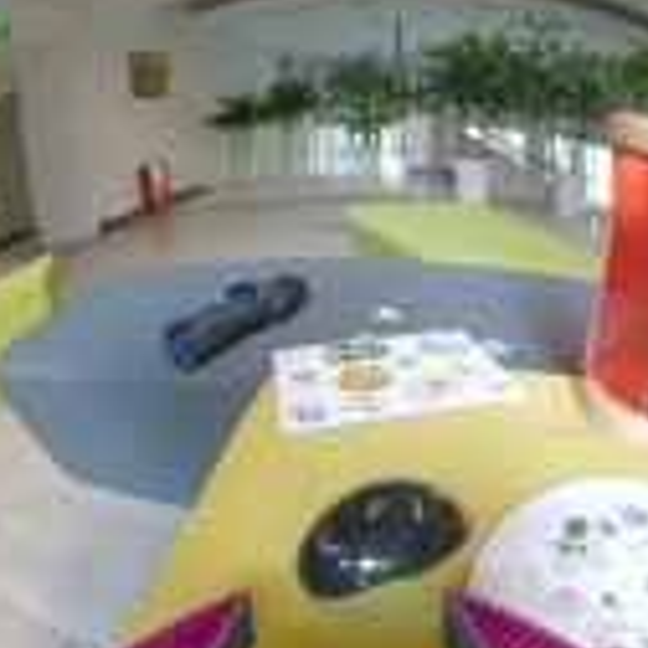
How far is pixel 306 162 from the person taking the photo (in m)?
5.960

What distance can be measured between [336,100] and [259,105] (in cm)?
103.9

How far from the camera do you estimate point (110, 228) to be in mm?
4466

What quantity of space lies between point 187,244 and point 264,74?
4026mm

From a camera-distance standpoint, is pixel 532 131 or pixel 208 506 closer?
pixel 208 506

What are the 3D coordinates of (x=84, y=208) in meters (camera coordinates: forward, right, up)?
(4.071, -2.431, 1.316)

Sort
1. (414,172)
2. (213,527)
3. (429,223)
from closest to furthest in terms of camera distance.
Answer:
1. (213,527)
2. (429,223)
3. (414,172)

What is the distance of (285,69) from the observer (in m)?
5.666

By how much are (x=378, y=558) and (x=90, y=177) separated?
4.827 metres

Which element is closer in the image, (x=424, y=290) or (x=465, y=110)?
(x=424, y=290)

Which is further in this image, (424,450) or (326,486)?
(424,450)

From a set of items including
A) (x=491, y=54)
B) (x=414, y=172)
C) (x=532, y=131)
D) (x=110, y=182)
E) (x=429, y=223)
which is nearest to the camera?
(x=429, y=223)

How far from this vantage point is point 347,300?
2.308 feet

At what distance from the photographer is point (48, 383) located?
640 mm

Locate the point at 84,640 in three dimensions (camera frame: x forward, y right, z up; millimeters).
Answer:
(537, -422, -504)

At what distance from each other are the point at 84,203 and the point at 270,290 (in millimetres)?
4343

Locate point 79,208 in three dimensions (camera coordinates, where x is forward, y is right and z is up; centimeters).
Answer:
(407.4, -249.9, 133.0)

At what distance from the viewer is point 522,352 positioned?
0.521m

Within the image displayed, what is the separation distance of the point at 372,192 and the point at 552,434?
14.461ft

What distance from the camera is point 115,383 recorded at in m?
0.589

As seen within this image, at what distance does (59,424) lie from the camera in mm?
725

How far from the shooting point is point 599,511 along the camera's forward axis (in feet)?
0.762

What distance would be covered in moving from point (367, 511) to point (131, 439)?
1.901 ft
